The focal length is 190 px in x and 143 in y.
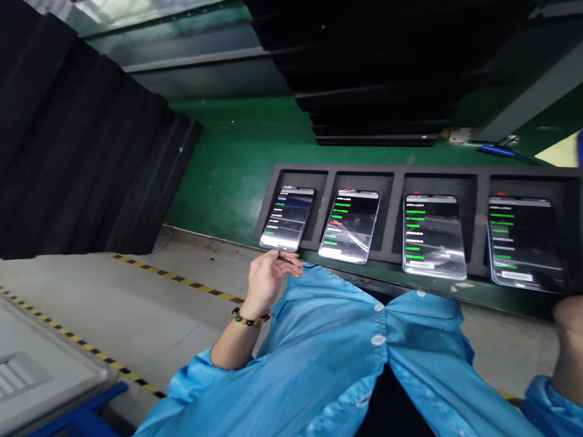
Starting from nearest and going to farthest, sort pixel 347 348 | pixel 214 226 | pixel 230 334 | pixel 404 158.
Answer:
pixel 347 348 → pixel 230 334 → pixel 404 158 → pixel 214 226

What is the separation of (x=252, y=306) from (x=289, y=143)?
1.445ft

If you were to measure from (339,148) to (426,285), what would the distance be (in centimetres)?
37.4

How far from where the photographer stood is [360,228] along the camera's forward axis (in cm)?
31.3

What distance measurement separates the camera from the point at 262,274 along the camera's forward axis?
30.7cm

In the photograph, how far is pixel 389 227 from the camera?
0.301 meters

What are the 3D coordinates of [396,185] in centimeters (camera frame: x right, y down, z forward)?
(17.9, -7.4, 31.1)

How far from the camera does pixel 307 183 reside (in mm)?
383

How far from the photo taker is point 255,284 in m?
0.307

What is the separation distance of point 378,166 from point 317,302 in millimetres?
401

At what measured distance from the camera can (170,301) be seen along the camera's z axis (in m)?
1.511

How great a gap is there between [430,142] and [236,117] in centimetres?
48.4

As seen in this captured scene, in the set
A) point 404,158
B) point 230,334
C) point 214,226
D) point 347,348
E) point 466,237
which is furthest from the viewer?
point 214,226

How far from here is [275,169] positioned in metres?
0.405

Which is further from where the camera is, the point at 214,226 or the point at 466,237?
the point at 214,226

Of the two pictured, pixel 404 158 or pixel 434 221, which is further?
pixel 404 158

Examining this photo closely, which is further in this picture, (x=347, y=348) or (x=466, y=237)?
(x=466, y=237)

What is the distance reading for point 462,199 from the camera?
0.282 meters

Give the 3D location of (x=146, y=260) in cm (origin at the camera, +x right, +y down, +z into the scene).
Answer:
(-120.5, 46.2, 165.5)

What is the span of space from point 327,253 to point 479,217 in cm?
23.7

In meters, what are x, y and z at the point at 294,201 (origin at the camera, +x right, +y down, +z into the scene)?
(0.007, -0.044, 0.378)

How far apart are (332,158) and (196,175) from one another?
35.8 cm

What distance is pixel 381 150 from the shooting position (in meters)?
0.365
